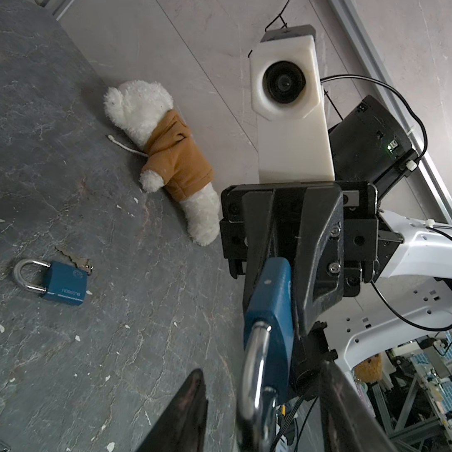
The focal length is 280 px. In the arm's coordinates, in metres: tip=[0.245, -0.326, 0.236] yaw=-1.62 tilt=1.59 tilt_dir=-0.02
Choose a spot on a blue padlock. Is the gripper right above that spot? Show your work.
Blue padlock: at (64, 278)
Spot straight below the gripper: (263, 388)
Gap right in the image ~ -0.070 m
Gap up in the image ~ 0.174 m
Image right, in the arm's axes = (cos(yaw), sin(yaw)) = (cos(-1.62), sin(-1.62)) = (-0.049, -0.999)
Image up, in the arm's axes = (-sin(yaw), cos(yaw)) = (0.999, -0.049)
Move = gap right * image right + gap up * image up = -0.070 * (-0.049, -0.999) + 0.174 * (0.999, -0.049) = (0.177, 0.061) m
Target = tip + move = (0.245, -0.326) + (0.177, 0.061) = (0.422, -0.265) m
Distance to move = sqrt(0.177**2 + 0.061**2) = 0.187 m
Lined up (within 0.02 m)? 0.187 >= 0.02, so no
